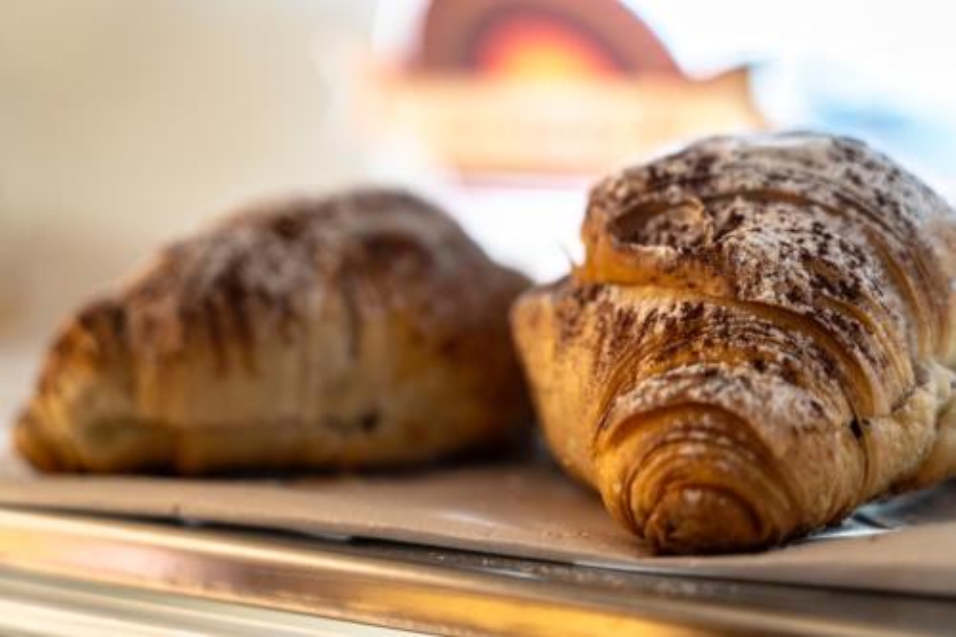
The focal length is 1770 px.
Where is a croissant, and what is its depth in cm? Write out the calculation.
Location: (289, 347)
Edges: (33, 396), (526, 282)
Size in pixels = √((526 - 33)² + (396 - 282)²) = 506 px
True size ≈ 13.0 cm
Distance = focal length · true size / size in pixels = 1770 · 13.0 / 506 = 45.5 cm
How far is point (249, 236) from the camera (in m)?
0.468
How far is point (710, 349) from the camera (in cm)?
34.1
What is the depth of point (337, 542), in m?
0.363
